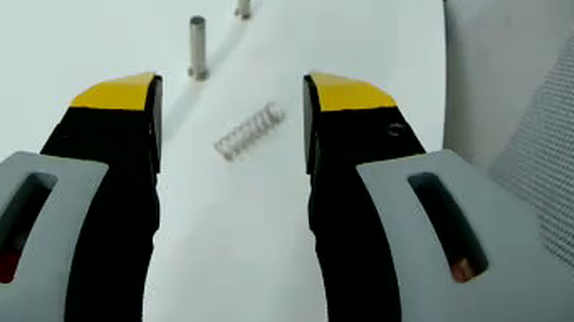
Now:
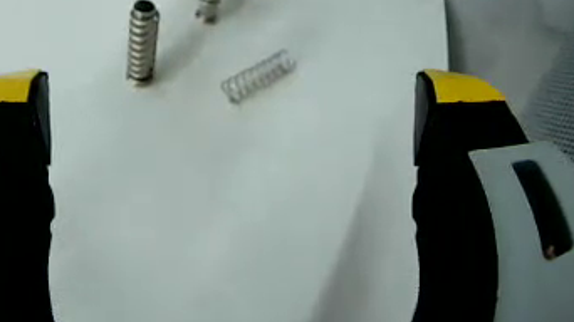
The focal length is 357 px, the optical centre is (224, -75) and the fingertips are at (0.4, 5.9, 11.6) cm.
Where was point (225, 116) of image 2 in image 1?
[222, 174]
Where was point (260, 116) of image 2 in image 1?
[254, 171]
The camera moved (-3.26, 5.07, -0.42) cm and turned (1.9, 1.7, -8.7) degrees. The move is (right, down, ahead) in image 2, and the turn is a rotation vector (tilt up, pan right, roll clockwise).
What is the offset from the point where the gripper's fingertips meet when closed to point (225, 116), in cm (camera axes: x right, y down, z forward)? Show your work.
Match in image 1: (222, 174)
Lens distortion: too large to triangulate
Estimated depth ≈ 18.4 cm
Right of the camera ≈ 0.0 cm
Down from the camera ≈ 11.0 cm
Offset = (right, down, depth) − fingertips = (0.0, 11.0, 18.4) − (0.4, 5.9, 11.6) = (-0.4, 5.1, 6.8) cm
Would the fingertips close on that exact spot? no
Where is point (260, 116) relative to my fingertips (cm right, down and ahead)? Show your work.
Match in image 1: (254, 171)
Lens distortion: too large to triangulate
Estimated depth ≈ 18.8 cm
Right of the camera ≈ 2.1 cm
Down from the camera ≈ 11.3 cm
Offset = (right, down, depth) − fingertips = (2.1, 11.3, 18.8) − (0.4, 5.9, 11.6) = (1.7, 5.4, 7.2) cm
Would the fingertips close on that exact spot? no
